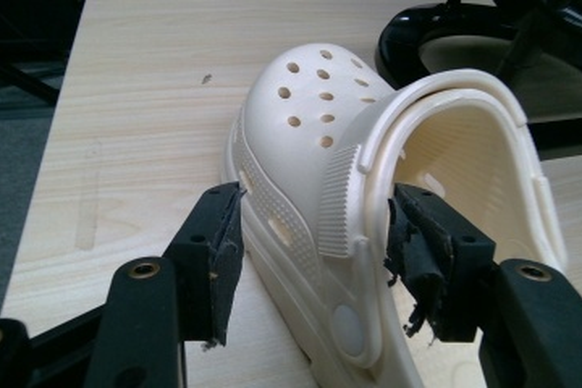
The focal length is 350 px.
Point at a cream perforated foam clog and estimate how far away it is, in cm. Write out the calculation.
Pixel: (459, 149)
Endpoints: (250, 254), (535, 152)
Size in the image = sqrt((535 - 250)**2 + (254 - 152)**2) = 303 px
True size ~ 13.0 cm
Distance = focal length * true size / size in the image = 350 * 13.0 / 303 = 15.0 cm
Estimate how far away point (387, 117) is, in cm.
10.0
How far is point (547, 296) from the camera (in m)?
0.060
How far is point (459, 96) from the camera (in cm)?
12.6
